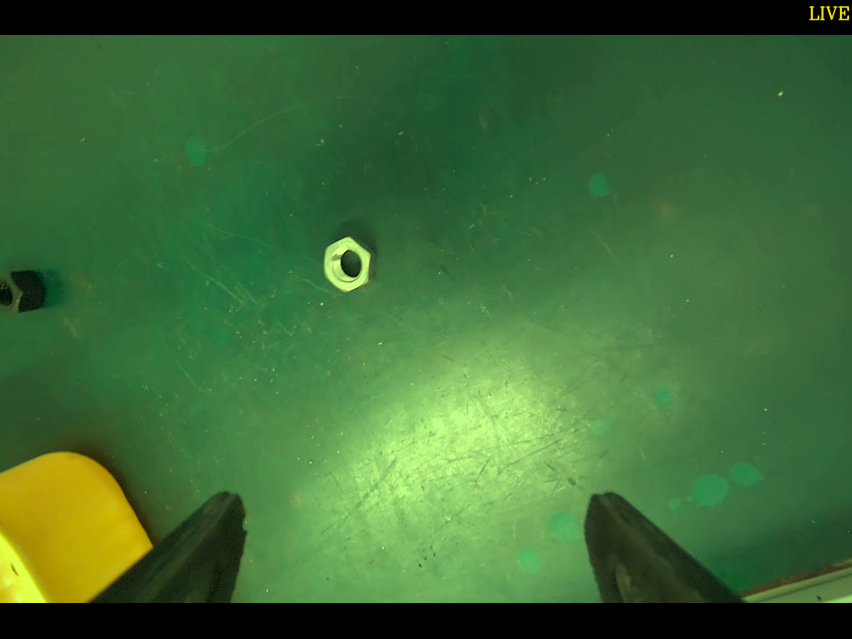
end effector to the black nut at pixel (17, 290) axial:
13.5 cm
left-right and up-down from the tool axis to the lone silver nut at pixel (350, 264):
2.9 cm left, 2.4 cm up
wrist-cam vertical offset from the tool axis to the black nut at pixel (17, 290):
0.3 cm up
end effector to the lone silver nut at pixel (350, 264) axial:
12.1 cm
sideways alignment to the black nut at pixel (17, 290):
23.5 cm left
